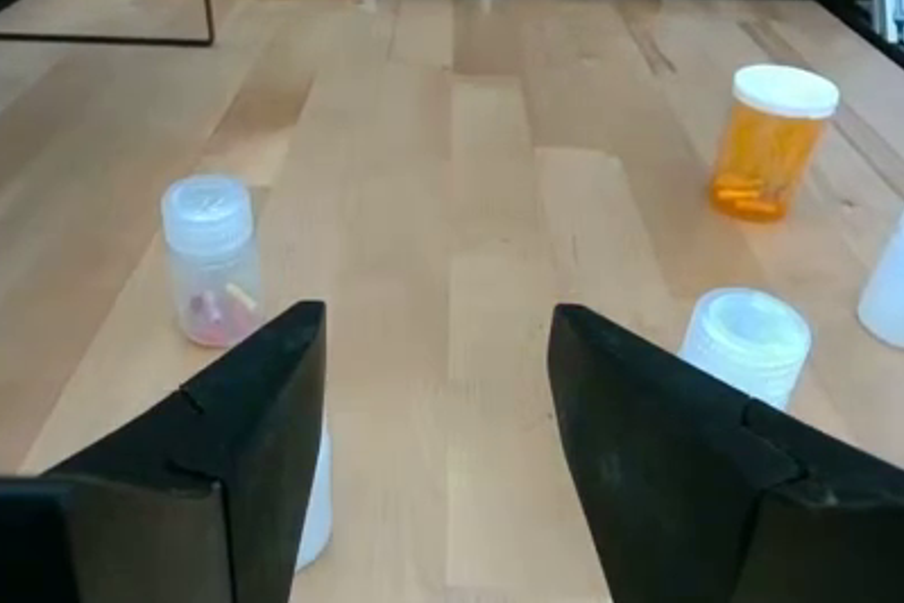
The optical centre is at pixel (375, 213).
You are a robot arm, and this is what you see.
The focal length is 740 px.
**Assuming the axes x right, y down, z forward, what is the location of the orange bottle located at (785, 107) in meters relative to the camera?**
[0.185, -0.048, 0.330]

